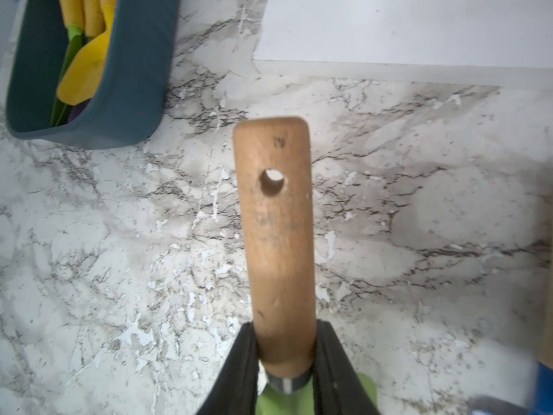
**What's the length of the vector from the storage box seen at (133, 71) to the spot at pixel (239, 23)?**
10.7 cm

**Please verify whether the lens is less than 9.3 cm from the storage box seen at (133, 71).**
no

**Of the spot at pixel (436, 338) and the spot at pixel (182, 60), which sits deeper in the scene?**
the spot at pixel (182, 60)

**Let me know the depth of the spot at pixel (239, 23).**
22.6 cm

